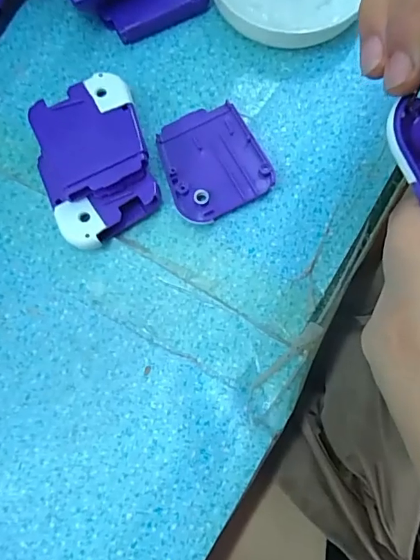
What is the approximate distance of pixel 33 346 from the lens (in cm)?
22.3

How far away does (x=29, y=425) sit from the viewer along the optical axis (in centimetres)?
21.5

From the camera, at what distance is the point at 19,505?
206 mm

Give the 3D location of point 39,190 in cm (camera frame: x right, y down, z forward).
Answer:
(-9.0, -4.7, 24.1)

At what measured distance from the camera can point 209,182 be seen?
9.34 inches

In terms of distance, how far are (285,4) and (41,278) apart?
199 mm

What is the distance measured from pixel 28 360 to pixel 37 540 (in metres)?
0.081

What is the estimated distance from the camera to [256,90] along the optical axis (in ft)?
0.839

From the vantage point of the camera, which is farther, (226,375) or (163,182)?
(163,182)

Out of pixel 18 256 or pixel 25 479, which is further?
pixel 18 256

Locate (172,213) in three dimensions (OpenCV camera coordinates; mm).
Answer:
(-20, -35, 240)

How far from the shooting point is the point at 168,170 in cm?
24.0

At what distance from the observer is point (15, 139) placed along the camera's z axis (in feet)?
0.818

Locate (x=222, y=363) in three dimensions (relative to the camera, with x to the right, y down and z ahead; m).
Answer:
(0.006, 0.041, 0.222)

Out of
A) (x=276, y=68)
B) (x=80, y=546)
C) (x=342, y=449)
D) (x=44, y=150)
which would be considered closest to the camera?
(x=80, y=546)

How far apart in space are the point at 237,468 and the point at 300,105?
193mm

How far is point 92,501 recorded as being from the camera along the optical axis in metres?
0.208

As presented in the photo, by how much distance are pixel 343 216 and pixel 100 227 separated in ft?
0.410

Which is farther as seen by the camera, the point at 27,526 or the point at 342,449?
the point at 342,449

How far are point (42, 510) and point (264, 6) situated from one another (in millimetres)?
280

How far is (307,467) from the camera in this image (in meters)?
0.358

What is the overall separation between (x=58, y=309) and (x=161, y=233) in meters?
0.065

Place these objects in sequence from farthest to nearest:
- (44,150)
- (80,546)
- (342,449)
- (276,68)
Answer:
(342,449), (276,68), (44,150), (80,546)
